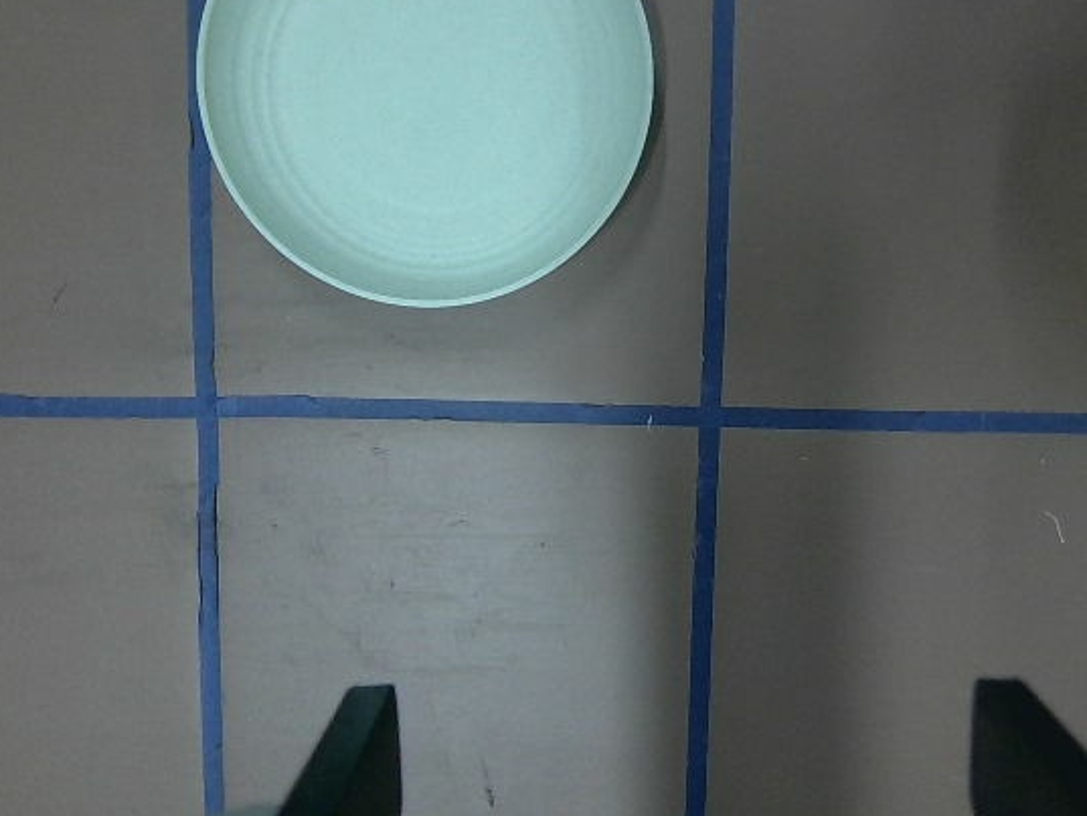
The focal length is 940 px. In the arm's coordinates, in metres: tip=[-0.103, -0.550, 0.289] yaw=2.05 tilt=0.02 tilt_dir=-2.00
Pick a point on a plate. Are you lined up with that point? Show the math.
Plate: at (428, 71)
Going straight down, the gripper lands at: (640, 431)
Gap right in the image ≈ -0.098 m
Gap up in the image ≈ 0.169 m
Image right, in the arm's axes = (cos(yaw), sin(yaw)) = (cos(2.05), sin(2.05)) = (-0.461, 0.887)
Image up, in the arm's axes = (-sin(yaw), cos(yaw)) = (-0.887, -0.461)
Move = gap right × image right + gap up × image up = -0.098 × (-0.461, 0.887) + 0.169 × (-0.887, -0.461) = (-0.105, -0.165) m
New position = tip + move = (-0.103, -0.550) + (-0.105, -0.165) = (-0.208, -0.715) m
Distance to move = √((-0.105)² + (-0.165)²) = 0.196 m
Lined up (within 0.02 m)? 0.196 ≥ 0.02, so no
